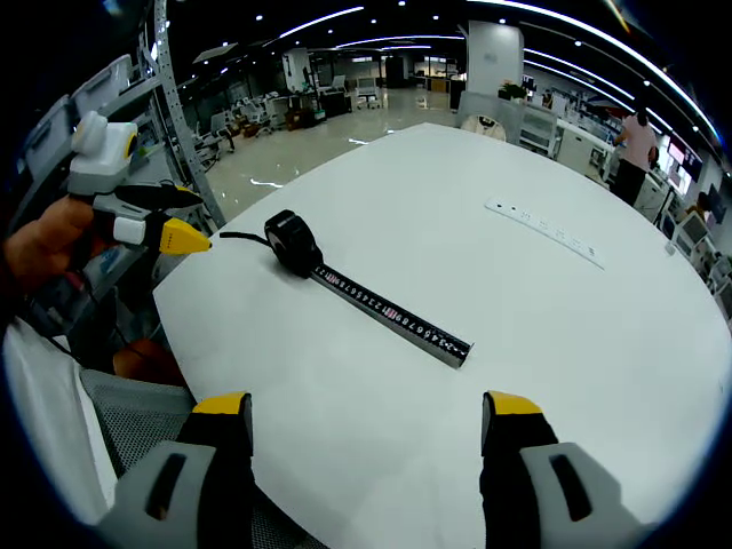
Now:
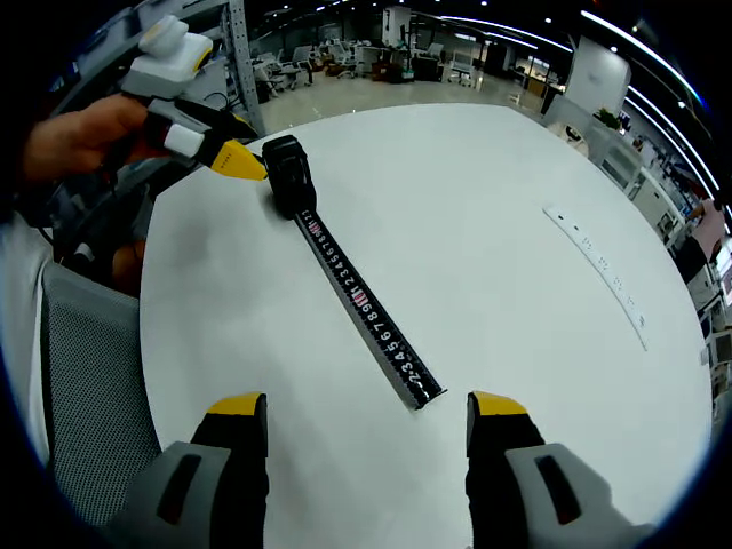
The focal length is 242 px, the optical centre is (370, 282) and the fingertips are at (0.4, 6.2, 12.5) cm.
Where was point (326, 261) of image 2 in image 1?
[354, 299]
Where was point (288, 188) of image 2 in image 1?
[301, 254]
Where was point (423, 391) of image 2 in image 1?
[460, 351]
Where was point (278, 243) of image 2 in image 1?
[307, 298]
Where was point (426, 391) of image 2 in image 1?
[461, 351]
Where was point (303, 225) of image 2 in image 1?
[321, 279]
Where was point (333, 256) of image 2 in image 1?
[357, 293]
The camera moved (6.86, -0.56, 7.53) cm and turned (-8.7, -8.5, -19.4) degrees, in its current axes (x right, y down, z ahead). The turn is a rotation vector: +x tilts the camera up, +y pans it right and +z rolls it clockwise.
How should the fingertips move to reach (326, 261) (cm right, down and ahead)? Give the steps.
In image 1: (354, 299)
Lens distortion: small
Corrected for the turn = (354, 299) rotated by (8.7, 8.5, 19.4) degrees = (391, 263)
Parallax in x = 391 - 326 = 65 px
Pixels from centre = 391 - 370 = 21 px
Depth = (focal length * move right - pixels from centre * move ahead) / parallax = (242 * 6.86 - 21 * 7.53) / 65 = (1660.12 - 158.13) / 65 = 1501.99 / 65 = 23.1 cm
Right of the camera = (x - centre x) * depth / focal length = (326 - 370) * 23.1 / 242 = -4.2 cm
Down from the camera = (y - centre y) * depth / focal length = (261 - 282) * 23.1 / 242 = -2.0 cm
Offset = (right, down, depth) - fingertips = (-4.2, -2.0, 23.1) - (0.4, 6.2, 12.5) = (-4.6, -8.2, 10.6) cm
Would closing now pinch that exact spot? no
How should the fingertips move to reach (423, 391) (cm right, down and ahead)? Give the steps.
In image 1: (460, 351)
Lens distortion: small
Corrected for the turn = (460, 351) rotated by (8.7, 8.5, 19.4) degrees = (475, 348)
Parallax in x = 475 - 423 = 52 px
Pixels from centre = 475 - 370 = 105 px
Depth = (focal length * move right - pixels from centre * move ahead) / parallax = (242 * 6.86 - 105 * 7.53) / 52 = (1660.12 - 790.65) / 52 = 869.47 / 52 = 16.7 cm
Right of the camera ≈ 4.0 cm
Down from the camera ≈ 8.2 cm
Offset = (right, down, depth) - fingertips = (4.0, 8.2, 16.7) - (0.4, 6.2, 12.5) = (3.6, 2.0, 4.2) cm
Would closing now pinch that exact spot? no
